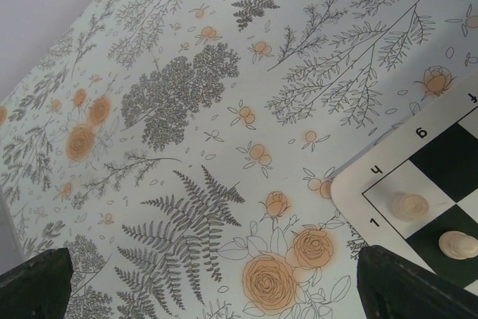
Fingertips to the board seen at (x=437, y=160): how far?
181 millimetres.
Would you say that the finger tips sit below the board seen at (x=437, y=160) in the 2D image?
Yes.
